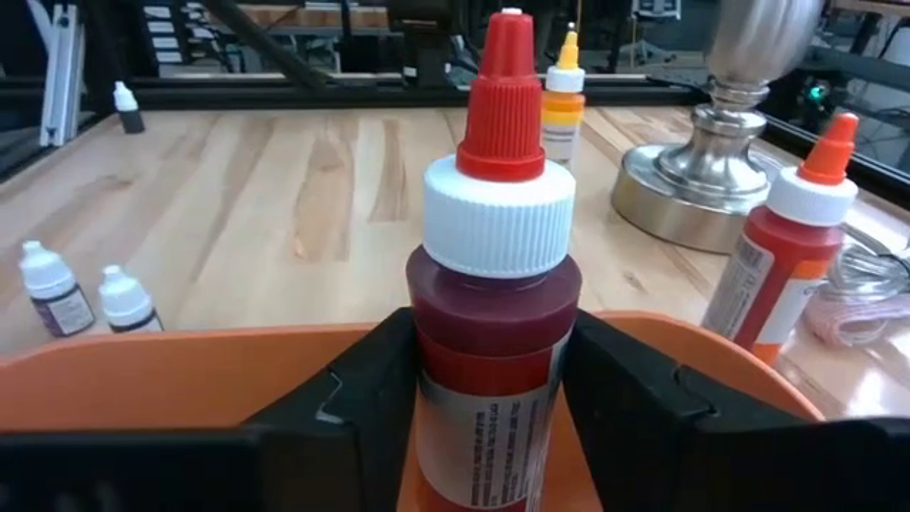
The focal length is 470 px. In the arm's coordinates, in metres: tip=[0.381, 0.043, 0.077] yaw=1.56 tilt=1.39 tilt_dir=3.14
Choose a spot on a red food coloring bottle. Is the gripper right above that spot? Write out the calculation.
Red food coloring bottle: at (489, 320)
Where the gripper would land: (497, 333)
Gap right in the picture ≈ -0.004 m
Gap up in the picture ≈ -0.022 m, after correcting for the viewing angle (in raw pixels, the point is above the landing spot)
Picture right, in the arm's axes = (cos(yaw), sin(yaw)) = (cos(1.56), sin(1.56)) = (0.011, 1.000)
Picture up, in the arm's axes = (-sin(yaw), cos(yaw)) = (-1.000, 0.011)
Move = gap right * picture right + gap up * picture up = -0.004 * (0.011, 1.000) + (-0.022) * (-1.000, 0.011) = (0.022, -0.004) m
Target = tip + move = (0.381, 0.043) + (0.022, -0.004) = (0.403, 0.039) m
Distance to move = sqrt(0.022^2 + (-0.004)^2) = 0.022 m
Lined up (within 0.02 m)? 0.022 >= 0.02, so no
